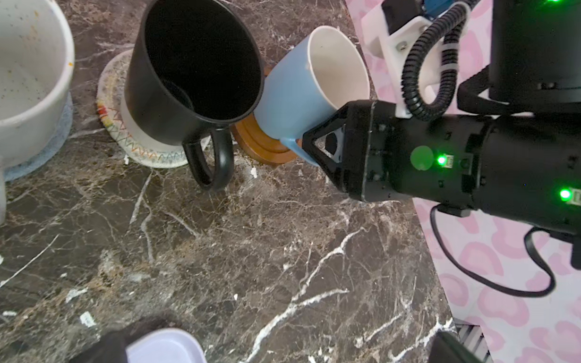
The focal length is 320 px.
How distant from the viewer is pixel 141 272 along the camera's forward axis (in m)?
0.253

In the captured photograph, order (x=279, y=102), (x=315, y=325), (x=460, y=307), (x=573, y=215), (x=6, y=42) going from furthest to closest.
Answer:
(x=460, y=307)
(x=315, y=325)
(x=279, y=102)
(x=6, y=42)
(x=573, y=215)

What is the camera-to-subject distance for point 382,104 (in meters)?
0.216

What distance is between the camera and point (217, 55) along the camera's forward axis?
0.252m

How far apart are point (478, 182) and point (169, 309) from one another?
24.0cm

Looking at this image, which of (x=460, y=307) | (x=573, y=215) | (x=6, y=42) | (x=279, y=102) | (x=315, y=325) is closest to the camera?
(x=573, y=215)

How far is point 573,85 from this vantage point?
0.468 feet

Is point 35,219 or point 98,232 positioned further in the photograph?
point 98,232

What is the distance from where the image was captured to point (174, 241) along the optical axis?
27.4cm

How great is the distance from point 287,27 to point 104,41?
24.1 centimetres

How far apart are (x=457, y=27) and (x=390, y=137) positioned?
0.072m

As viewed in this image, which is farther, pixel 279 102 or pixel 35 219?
pixel 279 102

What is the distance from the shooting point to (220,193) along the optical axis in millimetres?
312

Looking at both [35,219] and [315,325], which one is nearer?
[35,219]

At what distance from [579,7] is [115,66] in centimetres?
30.1

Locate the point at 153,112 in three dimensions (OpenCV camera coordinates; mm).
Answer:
(-91, -43, 205)

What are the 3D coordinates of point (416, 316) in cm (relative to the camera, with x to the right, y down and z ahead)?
(18.1, 18.2, 47.7)

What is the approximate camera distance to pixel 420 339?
47.4 centimetres

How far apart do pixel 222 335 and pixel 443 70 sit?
0.261m

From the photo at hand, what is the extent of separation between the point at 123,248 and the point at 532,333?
624 mm

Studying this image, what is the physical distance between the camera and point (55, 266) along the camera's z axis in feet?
0.713

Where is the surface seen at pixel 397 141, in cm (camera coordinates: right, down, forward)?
(7.3, -2.6, 22.2)

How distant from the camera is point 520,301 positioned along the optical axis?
1.776ft
